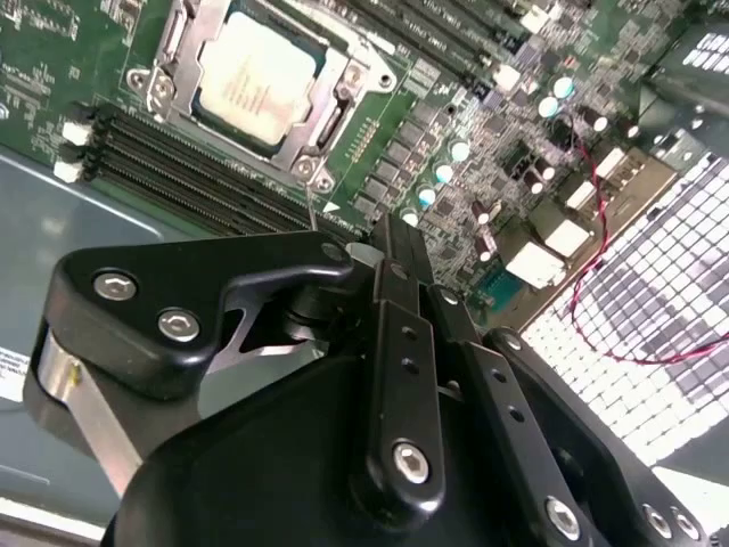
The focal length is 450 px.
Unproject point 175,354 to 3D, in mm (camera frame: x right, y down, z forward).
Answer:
(-28, 13, 68)

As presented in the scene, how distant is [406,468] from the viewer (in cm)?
6.1

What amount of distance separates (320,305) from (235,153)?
132mm

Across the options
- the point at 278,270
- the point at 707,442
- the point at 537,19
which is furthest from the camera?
the point at 537,19

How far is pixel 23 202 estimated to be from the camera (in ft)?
0.653

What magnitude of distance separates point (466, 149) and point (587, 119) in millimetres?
54

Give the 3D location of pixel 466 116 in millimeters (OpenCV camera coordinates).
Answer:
(47, -70, 203)

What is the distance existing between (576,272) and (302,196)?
135 millimetres

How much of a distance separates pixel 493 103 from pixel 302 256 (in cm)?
12.2

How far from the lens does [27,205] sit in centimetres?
19.9

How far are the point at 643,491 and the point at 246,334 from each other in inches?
3.25

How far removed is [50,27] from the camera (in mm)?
188

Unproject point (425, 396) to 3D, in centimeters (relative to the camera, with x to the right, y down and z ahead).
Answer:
(1.1, 2.1, 7.6)

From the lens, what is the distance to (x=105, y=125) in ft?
0.655

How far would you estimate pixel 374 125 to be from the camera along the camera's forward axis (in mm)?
206

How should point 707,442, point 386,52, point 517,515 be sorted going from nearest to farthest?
point 517,515 → point 707,442 → point 386,52

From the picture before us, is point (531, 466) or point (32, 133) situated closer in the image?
point (531, 466)

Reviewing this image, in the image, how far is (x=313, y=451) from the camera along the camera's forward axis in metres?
0.066

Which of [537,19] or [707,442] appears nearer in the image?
[707,442]

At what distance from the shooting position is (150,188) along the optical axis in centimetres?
22.3

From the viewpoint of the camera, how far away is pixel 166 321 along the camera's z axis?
71 mm

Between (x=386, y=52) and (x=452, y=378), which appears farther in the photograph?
(x=386, y=52)

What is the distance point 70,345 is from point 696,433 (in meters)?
0.159
